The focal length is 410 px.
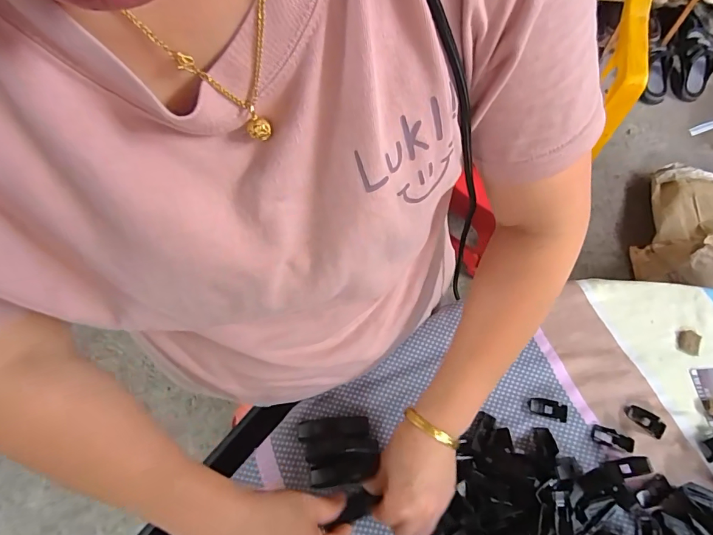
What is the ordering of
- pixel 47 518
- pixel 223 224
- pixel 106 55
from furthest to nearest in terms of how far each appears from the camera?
1. pixel 47 518
2. pixel 223 224
3. pixel 106 55

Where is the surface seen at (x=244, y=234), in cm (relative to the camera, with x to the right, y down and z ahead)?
(-5.6, -1.7, 21.9)

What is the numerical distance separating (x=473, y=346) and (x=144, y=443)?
0.865 ft

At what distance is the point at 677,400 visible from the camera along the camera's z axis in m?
0.420

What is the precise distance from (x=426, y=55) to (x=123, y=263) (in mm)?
173

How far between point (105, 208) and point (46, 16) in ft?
0.235

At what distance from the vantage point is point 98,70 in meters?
0.168

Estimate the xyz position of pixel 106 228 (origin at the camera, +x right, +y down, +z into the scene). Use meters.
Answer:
(-0.111, -0.017, 0.201)

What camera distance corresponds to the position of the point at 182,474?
33.1 centimetres

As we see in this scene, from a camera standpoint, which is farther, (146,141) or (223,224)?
(223,224)

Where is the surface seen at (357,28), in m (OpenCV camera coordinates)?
(0.001, -0.097, 0.170)

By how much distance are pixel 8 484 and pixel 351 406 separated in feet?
4.186

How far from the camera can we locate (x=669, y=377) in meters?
0.431

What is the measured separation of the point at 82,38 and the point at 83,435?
26.4 centimetres

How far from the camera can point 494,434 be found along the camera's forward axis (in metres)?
0.418

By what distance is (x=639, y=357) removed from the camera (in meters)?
0.439

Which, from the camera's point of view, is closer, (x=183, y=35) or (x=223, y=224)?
(x=183, y=35)

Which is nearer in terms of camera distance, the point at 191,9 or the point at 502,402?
the point at 191,9

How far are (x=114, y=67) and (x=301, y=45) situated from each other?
7.0 cm

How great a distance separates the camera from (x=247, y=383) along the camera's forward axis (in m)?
0.372

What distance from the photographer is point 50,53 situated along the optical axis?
0.168m

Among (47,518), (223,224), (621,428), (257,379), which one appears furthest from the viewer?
(47,518)

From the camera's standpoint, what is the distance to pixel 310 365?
13.52 inches
